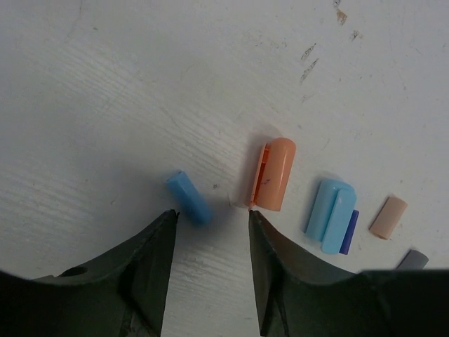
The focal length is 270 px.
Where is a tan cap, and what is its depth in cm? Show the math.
Pixel: (388, 217)
Opposite edges: (377, 236), (398, 198)
Size in pixels = √((398 - 377)² + (236 - 198)²) = 43 px
Physical size ≈ 3.1 cm
Distance from the camera = focal length · physical size / size in pixels = 270 · 3.1 / 43 = 19.5 cm
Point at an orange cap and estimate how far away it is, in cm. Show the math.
Pixel: (273, 174)
Opposite edges: (262, 208), (281, 137)
Size in pixels = √((281 - 262)² + (208 - 137)²) = 73 px
Physical size ≈ 4.0 cm
Distance from the camera = focal length · physical size / size in pixels = 270 · 4.0 / 73 = 14.8 cm
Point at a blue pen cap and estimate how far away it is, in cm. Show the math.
Pixel: (188, 199)
Opposite edges: (172, 174), (205, 223)
Size in pixels = √((205 - 172)² + (223 - 174)²) = 59 px
Physical size ≈ 3.3 cm
Distance from the camera = focal length · physical size / size in pixels = 270 · 3.3 / 59 = 15.1 cm
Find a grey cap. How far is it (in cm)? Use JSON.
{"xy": [414, 260], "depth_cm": 20.6}
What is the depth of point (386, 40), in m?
0.183
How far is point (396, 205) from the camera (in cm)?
19.3
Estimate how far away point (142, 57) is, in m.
0.139
